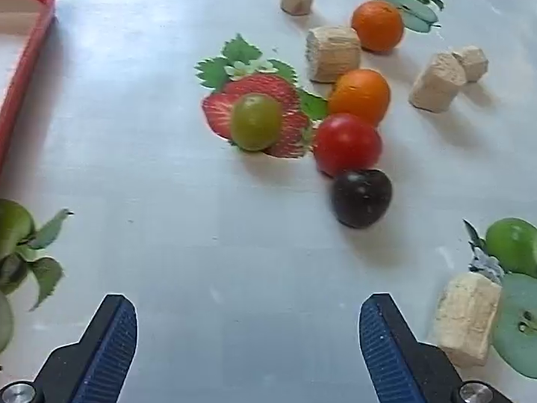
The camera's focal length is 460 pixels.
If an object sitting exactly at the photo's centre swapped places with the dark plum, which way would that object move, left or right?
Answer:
right
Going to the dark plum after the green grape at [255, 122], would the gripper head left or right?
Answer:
right
